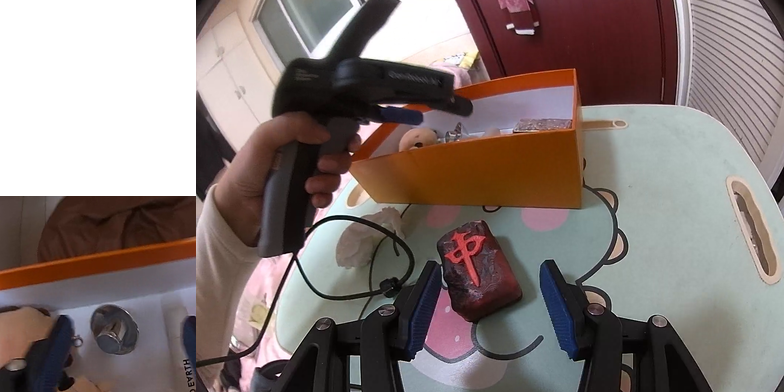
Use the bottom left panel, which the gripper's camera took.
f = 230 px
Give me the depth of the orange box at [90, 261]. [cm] It's 11.8 cm away.
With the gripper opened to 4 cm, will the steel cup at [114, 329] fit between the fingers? Yes.
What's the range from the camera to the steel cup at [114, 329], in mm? It's 127 mm away.
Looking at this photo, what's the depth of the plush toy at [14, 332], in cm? The depth is 12.5 cm.
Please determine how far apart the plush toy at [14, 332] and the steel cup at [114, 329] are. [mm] The distance is about 64 mm.
